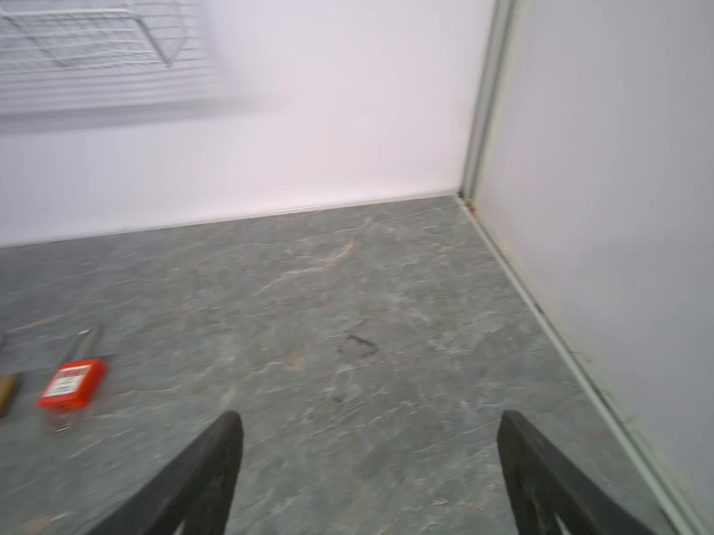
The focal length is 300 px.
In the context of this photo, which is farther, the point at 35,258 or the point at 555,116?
the point at 35,258

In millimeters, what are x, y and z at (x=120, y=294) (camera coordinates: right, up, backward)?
(-343, -37, -454)

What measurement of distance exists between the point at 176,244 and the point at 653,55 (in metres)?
0.659

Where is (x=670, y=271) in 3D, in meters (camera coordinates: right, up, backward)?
(0.297, -0.004, -0.271)

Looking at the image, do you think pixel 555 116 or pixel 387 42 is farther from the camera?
pixel 387 42

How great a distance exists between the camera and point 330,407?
0.323m

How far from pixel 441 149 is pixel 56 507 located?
661mm

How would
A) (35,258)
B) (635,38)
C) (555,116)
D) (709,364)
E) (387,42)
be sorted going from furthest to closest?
(35,258) > (387,42) > (555,116) > (635,38) > (709,364)

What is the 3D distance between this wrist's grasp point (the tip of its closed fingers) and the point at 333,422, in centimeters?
24.0

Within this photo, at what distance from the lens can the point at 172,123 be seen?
49.4cm

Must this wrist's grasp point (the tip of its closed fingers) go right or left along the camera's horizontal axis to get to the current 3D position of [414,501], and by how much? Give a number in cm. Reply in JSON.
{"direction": "right", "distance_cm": 4.8}

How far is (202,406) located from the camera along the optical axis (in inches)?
13.11

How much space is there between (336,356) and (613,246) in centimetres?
33.6

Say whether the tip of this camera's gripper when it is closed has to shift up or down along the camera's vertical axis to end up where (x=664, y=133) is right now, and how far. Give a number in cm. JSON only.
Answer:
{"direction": "up", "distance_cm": 16.3}

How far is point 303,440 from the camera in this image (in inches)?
11.94

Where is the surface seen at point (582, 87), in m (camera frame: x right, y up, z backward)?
(0.266, 0.199, -0.336)

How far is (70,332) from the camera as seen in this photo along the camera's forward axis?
411 mm

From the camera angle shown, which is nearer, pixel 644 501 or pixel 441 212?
pixel 644 501

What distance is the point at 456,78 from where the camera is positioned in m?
0.497

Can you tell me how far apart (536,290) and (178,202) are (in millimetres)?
625

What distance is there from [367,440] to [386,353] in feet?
0.302

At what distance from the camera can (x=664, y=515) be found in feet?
0.808

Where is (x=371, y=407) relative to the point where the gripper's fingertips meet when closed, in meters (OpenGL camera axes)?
(0.014, -0.090, -0.224)

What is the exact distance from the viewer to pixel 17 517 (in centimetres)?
27.9

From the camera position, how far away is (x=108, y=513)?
0.901ft

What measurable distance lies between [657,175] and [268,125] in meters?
0.519

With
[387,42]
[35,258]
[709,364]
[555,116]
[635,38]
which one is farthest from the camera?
[35,258]
